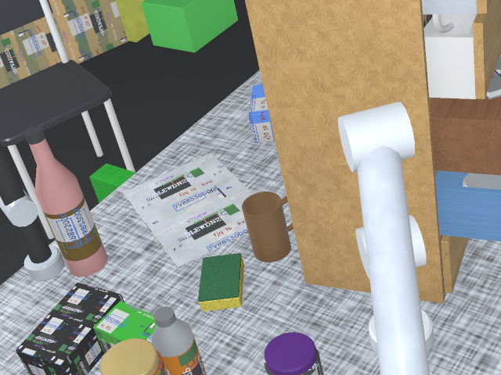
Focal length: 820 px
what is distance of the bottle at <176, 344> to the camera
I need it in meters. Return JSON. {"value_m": 1.18}
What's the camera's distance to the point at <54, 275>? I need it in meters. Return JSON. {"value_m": 1.52}
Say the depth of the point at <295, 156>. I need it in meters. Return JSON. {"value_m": 1.22}
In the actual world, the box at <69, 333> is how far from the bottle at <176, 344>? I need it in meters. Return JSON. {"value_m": 0.22}
